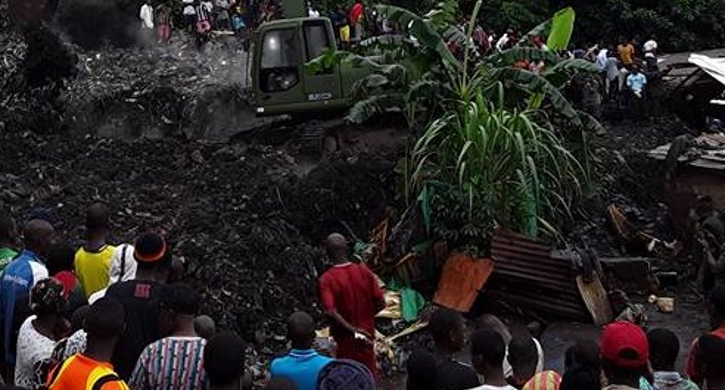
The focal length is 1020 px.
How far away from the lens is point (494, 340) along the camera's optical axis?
464cm

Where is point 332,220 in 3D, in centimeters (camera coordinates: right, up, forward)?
(-37, -30, 1229)

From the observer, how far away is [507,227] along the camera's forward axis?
1147 cm

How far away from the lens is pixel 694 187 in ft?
46.4

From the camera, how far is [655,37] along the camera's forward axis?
104 ft

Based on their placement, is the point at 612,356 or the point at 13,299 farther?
the point at 13,299

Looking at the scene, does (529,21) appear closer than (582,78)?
No

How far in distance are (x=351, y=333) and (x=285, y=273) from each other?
396cm

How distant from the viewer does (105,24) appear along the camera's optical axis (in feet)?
85.5

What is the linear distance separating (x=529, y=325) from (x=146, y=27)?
1806 centimetres

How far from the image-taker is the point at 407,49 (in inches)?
504

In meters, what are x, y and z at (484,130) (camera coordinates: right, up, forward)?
(1.32, 0.72, 11.25)

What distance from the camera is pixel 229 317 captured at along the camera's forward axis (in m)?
9.71

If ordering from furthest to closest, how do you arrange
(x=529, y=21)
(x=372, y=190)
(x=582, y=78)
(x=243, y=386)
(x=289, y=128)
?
(x=529, y=21), (x=582, y=78), (x=289, y=128), (x=372, y=190), (x=243, y=386)

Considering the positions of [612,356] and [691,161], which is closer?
[612,356]

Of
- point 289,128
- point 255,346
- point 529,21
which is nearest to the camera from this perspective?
point 255,346

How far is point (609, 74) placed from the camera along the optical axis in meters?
22.7

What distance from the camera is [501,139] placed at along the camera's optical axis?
37.2 ft

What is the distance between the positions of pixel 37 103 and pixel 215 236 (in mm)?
7206

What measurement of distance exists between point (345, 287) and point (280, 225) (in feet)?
15.9

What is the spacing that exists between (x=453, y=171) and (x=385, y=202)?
138cm

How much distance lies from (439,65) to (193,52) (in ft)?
40.9

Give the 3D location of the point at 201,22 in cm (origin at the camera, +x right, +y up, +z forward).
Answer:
(-406, 434, 2512)
